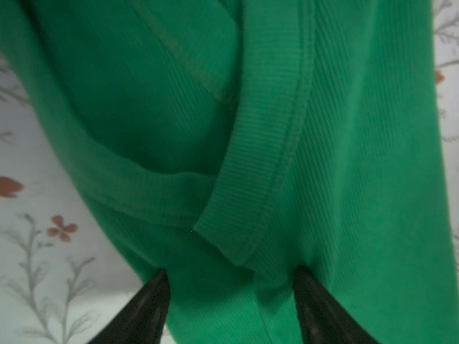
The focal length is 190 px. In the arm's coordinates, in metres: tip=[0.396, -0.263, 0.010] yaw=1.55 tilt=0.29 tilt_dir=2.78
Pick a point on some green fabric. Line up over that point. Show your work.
Green fabric: at (241, 128)
Spot straight below the gripper: (230, 273)
Offset right in the image ≈ 0.004 m
Offset up in the image ≈ 0.069 m
Image right, in the arm's axes = (cos(yaw), sin(yaw)) = (cos(1.55), sin(1.55)) = (0.021, 1.000)
Image up, in the arm's axes = (-sin(yaw), cos(yaw)) = (-1.000, 0.021)
Move = offset right · image right + offset up · image up = 0.004 · (0.021, 1.000) + 0.069 · (-1.000, 0.021) = (-0.069, 0.005) m
Goal = tip + move = (0.396, -0.263) + (-0.069, 0.005) = (0.327, -0.258) m
Length of the move = √((-0.069)² + 0.005²) = 0.069 m
Lined up before the move (within 0.02 m)? 0.069 ≥ 0.02, so no
